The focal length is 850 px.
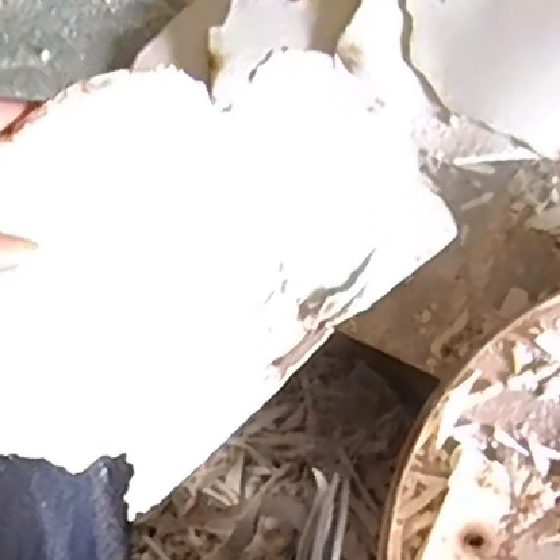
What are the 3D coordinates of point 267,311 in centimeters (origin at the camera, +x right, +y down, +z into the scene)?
(-0.5, 1.3, 34.0)

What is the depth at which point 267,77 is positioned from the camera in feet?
1.08

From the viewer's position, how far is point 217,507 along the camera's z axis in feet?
2.18

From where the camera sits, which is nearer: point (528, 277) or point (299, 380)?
point (528, 277)

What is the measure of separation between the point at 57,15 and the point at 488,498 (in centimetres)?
35.7

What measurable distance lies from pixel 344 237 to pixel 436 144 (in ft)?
0.45

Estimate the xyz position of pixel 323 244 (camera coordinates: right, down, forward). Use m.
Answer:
(0.017, -0.014, 0.340)

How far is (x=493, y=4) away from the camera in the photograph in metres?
0.47

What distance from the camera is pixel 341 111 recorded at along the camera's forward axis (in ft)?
1.10

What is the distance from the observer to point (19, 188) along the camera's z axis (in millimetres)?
330

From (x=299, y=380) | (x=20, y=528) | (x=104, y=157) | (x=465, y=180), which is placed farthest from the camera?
(x=299, y=380)

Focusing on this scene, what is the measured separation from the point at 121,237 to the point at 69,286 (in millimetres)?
28

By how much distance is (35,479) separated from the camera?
0.44 m

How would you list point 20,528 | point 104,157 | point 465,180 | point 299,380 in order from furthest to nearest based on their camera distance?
point 299,380, point 465,180, point 20,528, point 104,157

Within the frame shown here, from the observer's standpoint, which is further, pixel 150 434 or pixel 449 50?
pixel 449 50

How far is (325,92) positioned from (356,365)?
16.97 inches

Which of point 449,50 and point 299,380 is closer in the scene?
point 449,50

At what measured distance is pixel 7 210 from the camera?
0.33m

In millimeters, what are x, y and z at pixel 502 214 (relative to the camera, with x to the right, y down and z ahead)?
(121, -35, 471)

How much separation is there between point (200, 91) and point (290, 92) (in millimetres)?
34

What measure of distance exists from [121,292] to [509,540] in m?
0.23

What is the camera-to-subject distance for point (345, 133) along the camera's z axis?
1.106ft

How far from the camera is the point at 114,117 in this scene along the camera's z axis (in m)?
0.33
